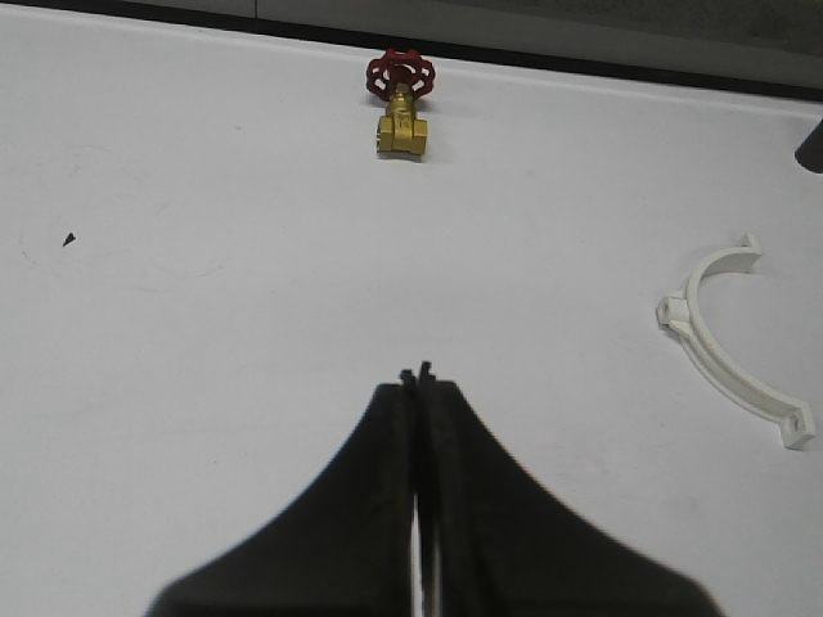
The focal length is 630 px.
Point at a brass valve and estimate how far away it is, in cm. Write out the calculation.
Position in the image: (401, 77)
Edges: (392, 149), (402, 53)
Apparent span = √((402 - 392)² + (149 - 53)²) = 97 px
Real span ≈ 7.3 cm
Distance = focal length × real span / apparent span = 630 × 7.3 / 97 = 47.4 cm
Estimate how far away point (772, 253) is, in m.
0.464
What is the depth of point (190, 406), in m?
0.322
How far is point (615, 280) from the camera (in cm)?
42.3
